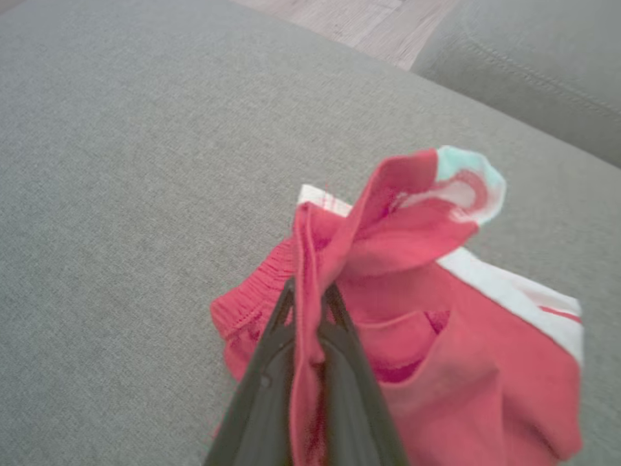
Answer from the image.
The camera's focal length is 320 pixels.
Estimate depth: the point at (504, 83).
14.2 inches
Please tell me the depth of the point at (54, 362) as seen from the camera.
6.7 inches
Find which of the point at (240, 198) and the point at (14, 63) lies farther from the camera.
The point at (14, 63)
